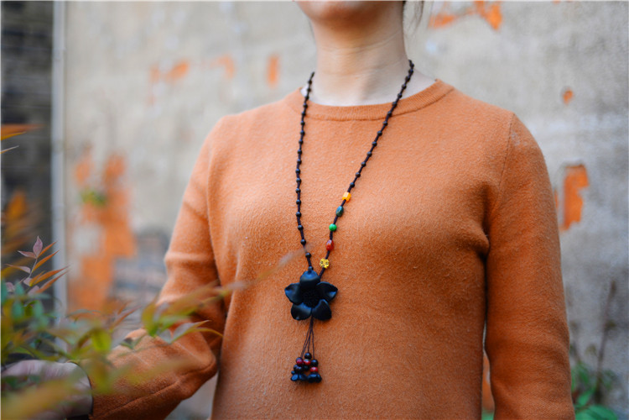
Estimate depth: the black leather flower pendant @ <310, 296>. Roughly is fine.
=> about 36 in
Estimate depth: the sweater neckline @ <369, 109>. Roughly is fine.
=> about 40 in
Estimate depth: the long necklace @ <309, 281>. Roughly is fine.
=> about 36 in
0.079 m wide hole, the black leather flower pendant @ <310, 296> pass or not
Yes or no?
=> yes
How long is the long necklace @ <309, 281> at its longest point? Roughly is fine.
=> about 16 in
